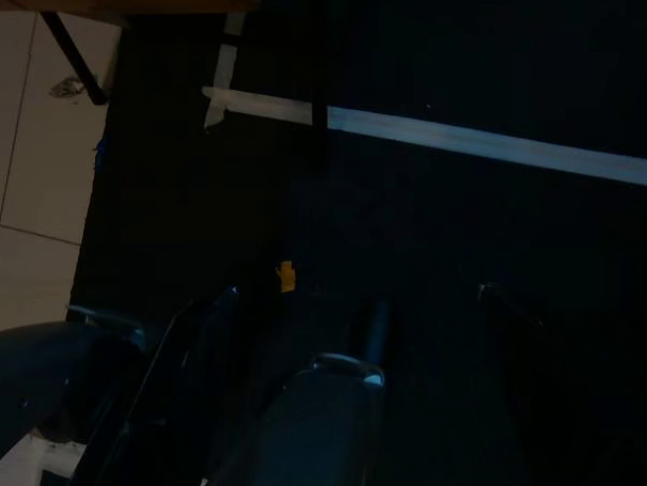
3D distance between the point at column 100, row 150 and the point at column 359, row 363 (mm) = 608
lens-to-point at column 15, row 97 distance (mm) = 804
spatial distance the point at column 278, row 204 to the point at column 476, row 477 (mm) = 497
